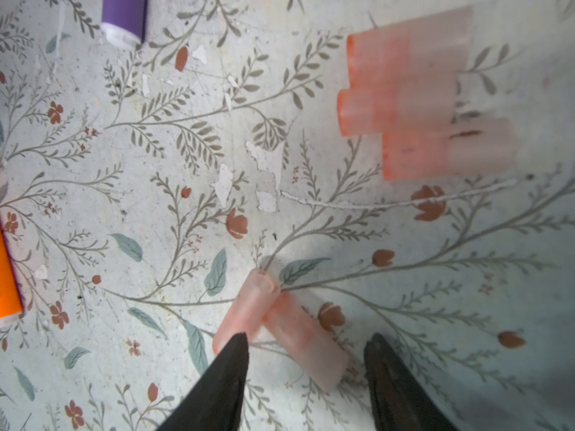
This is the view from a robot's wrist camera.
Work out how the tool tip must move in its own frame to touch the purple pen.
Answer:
left by 8.4 centimeters, then up by 11.1 centimeters, then forward by 7.7 centimeters
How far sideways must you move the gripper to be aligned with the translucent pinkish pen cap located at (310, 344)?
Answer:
right by 0.2 centimeters
